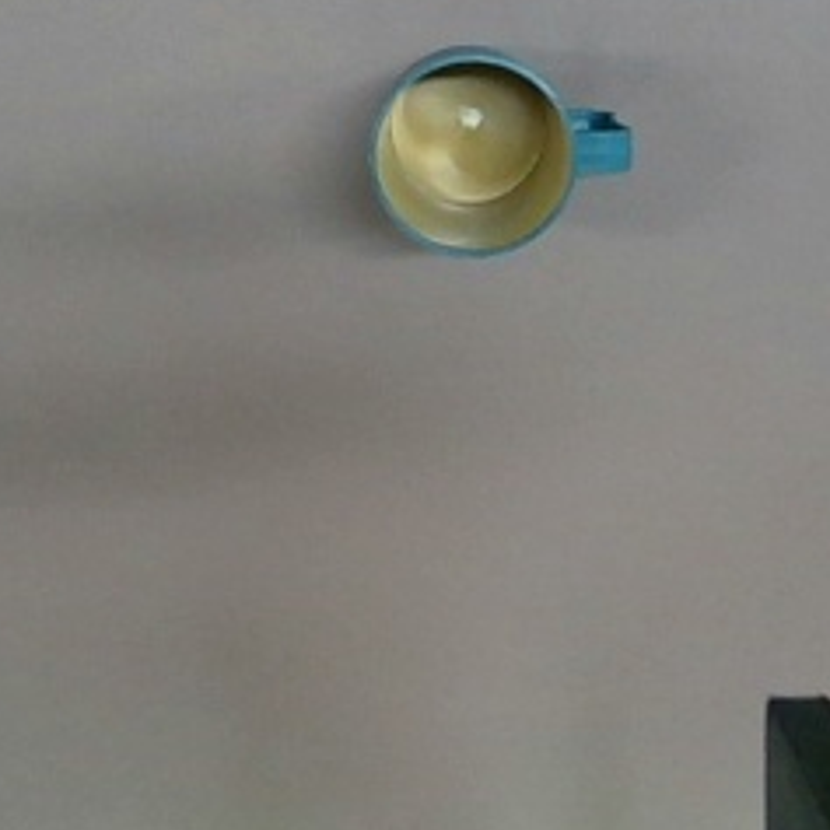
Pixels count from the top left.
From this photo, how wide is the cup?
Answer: Approx. 9.6 centimetres
